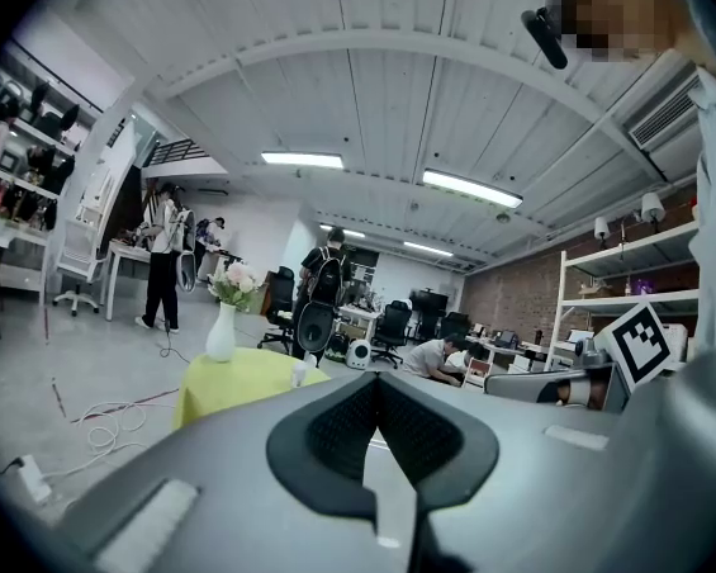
How far is point (326,132) from me, looking through this camera?
A. 0.34 m
B. 1.13 m
C. 2.06 m
D. 0.62 m
Answer: C
For this image, determine the depth of point (497,364).
A. 2.82 m
B. 1.98 m
Answer: A
Can you tell if point (482,246) is more than 7 m away from the camera?
A. Yes
B. No
Answer: B
Given 1 m, is point (406,183) nearer the camera than that?
A. Yes
B. No
Answer: B
Guess how far point (280,374) is from the lens.
A. 0.65 m
B. 1.31 m
Answer: A
Estimate the distance between the camera and point (505,366).
A. 9.97 m
B. 2.57 m
C. 5.06 m
Answer: B
Does point (287,230) sit beyond the 7 m mark from the camera?
A. Yes
B. No
Answer: B
I want to know how far point (326,132) is from point (280,374).
A. 11.65 m
B. 5.60 m
C. 2.69 m
D. 1.30 m
Answer: C
